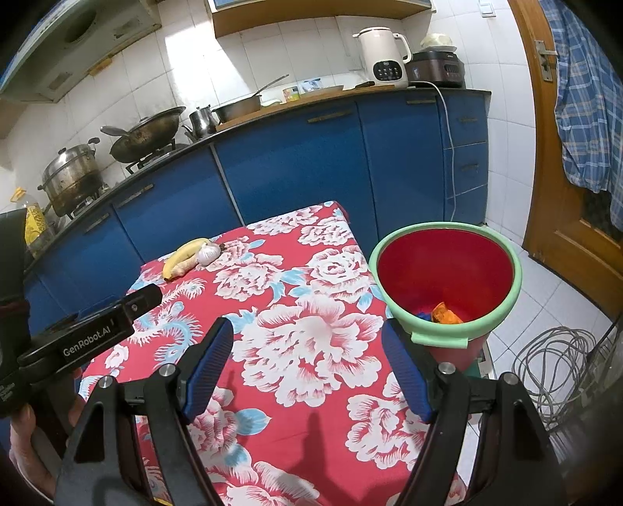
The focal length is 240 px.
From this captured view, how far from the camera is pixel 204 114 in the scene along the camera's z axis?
2.692 ft

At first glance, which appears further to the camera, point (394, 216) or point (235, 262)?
point (394, 216)

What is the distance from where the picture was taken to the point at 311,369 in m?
0.23

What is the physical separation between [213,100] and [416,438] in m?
1.28

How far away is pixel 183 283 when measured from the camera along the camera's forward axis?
437mm

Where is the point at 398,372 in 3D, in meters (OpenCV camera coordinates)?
(0.038, 0.049, 0.089)

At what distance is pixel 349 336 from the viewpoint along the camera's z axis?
25.2 centimetres

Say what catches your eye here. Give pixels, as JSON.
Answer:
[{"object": "wooden door", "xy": [553, 164]}]

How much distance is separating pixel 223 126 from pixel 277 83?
2.028 ft

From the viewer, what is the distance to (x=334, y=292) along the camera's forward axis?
31.3 cm

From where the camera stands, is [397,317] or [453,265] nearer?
[397,317]

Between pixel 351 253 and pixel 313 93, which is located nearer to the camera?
pixel 351 253

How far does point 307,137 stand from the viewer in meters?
0.66

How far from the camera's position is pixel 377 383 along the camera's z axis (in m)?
0.20

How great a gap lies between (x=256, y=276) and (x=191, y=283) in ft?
0.50

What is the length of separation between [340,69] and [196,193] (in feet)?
3.24

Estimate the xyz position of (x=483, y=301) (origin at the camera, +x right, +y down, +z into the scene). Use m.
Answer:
(0.340, 0.086, 0.374)

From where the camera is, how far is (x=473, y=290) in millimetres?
400
